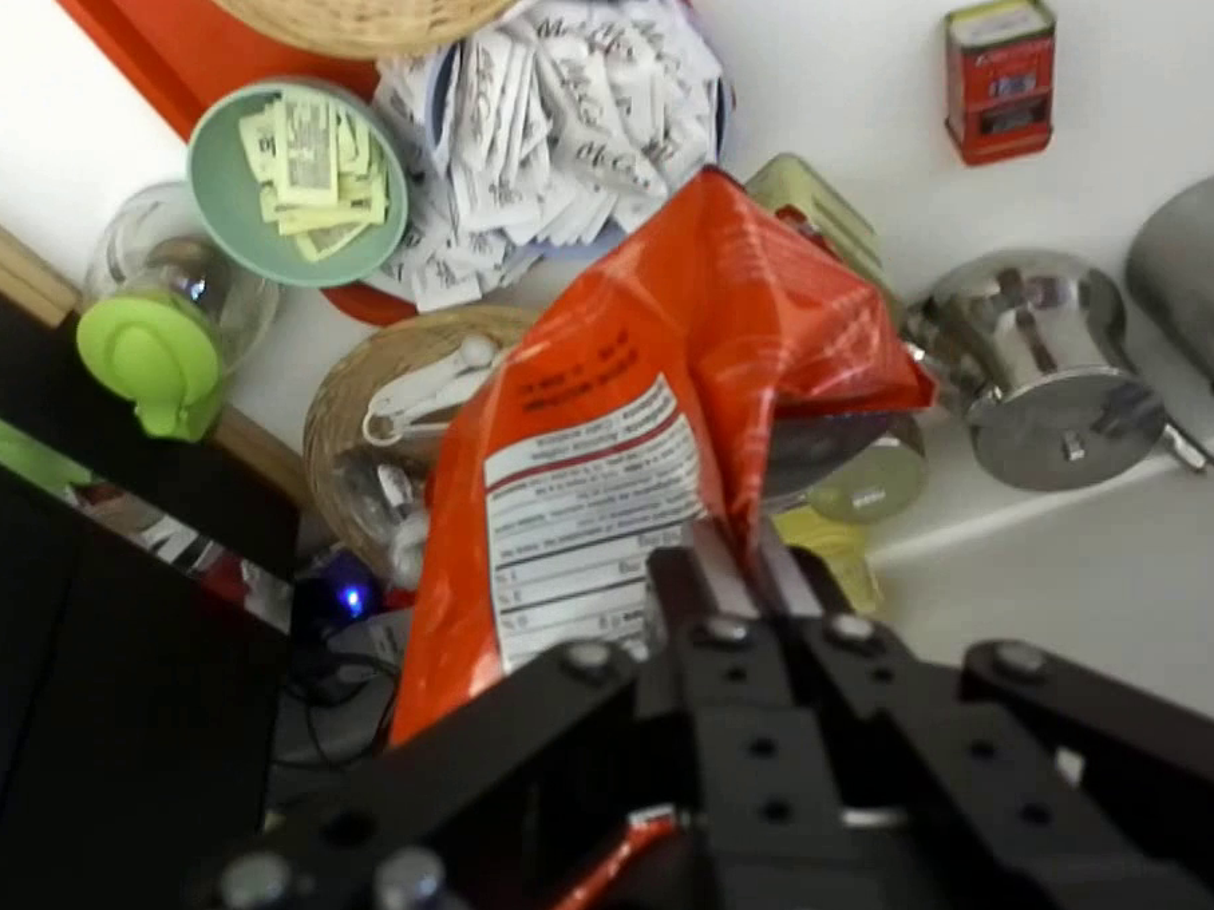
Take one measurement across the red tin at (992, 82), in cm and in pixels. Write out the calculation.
True size ≈ 5.1 cm
Edge pixels: (947, 84), (1054, 81)
Size in the image = √((1054 − 947)² + (84 − 81)²) = 107 px
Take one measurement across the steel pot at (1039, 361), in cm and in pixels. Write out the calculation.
True size ≈ 14.7 cm
Edge pixels: (981, 257), (1108, 481)
Size in the image = √((1108 − 981)² + (481 − 257)²) = 257 px
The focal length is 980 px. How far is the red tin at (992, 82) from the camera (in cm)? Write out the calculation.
Distance from the camera = focal length × true size ÷ size in the image = 980 × 5.1 ÷ 107 = 46.7 cm
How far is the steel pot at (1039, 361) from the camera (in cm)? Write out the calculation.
Distance from the camera = focal length × true size ÷ size in the image = 980 × 14.7 ÷ 257 = 56.1 cm
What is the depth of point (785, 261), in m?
0.180
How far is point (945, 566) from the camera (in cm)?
62.7
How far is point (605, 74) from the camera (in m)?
0.465
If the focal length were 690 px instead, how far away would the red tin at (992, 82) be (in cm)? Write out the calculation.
Distance from the camera = focal length × true size ÷ size in the image = 690 × 5.1 ÷ 107 = 32.9 cm
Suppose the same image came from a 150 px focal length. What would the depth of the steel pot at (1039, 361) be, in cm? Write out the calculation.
Distance from the camera = focal length × true size ÷ size in the image = 150 × 14.7 ÷ 257 = 8.6 cm
